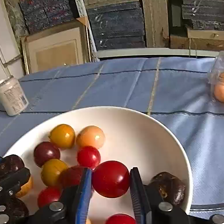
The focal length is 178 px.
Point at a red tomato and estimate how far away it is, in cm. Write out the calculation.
Location: (110, 179)
Opposite edges: (110, 160), (110, 198)
Size in pixels = 198 - 160 = 38 px
Physical size: about 2.6 cm
Distance = focal length * physical size / size in pixels = 178 * 2.6 / 38 = 12.2 cm
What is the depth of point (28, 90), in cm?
49.3
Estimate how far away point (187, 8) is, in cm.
84.1
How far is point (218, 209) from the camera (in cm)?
15.4
